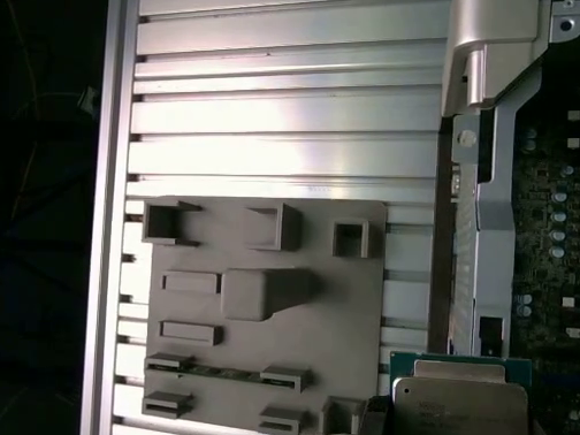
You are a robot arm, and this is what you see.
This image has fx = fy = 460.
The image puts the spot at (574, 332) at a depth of 30cm.
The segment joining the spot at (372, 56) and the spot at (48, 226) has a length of 124cm.
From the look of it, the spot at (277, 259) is 40cm from the camera.
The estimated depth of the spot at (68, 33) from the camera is 137cm.
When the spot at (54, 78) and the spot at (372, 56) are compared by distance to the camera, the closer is the spot at (372, 56).
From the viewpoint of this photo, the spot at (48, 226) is 135cm away.
